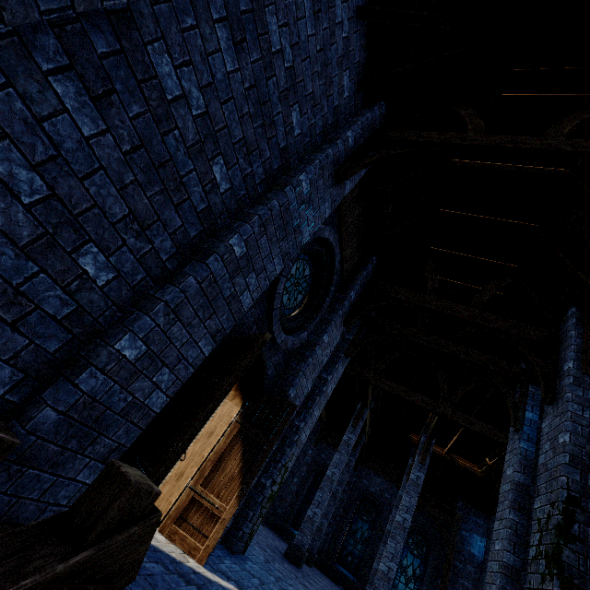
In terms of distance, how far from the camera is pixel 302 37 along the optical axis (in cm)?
359

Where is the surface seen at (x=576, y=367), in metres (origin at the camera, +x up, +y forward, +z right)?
(-1.35, 5.52, 5.27)

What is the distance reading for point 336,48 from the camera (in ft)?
13.9

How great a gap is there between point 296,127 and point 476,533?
22267 millimetres

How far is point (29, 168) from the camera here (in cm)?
187

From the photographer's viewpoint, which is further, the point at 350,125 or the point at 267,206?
the point at 350,125

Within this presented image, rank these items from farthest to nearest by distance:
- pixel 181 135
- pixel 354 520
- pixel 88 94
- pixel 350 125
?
pixel 354 520
pixel 350 125
pixel 181 135
pixel 88 94

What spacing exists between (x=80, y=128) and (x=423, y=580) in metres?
22.9

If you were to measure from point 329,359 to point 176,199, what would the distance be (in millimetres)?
6816

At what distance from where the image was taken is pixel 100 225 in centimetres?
232

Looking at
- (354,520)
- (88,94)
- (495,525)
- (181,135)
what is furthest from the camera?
(354,520)

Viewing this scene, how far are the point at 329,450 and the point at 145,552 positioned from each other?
67.3ft

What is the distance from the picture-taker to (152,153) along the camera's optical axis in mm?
2492

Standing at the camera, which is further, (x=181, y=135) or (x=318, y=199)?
(x=318, y=199)

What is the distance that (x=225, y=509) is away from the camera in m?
4.61

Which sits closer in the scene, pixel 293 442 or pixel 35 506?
pixel 35 506

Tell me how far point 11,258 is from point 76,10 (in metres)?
1.52

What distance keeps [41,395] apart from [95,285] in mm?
906

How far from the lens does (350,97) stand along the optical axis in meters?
5.02

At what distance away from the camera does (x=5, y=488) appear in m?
2.05

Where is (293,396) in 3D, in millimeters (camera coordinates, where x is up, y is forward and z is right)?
(-2160, 6254, -29)

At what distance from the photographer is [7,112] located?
1718 millimetres

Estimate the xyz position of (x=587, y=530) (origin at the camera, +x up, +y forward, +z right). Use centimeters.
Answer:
(-322, 404, 401)
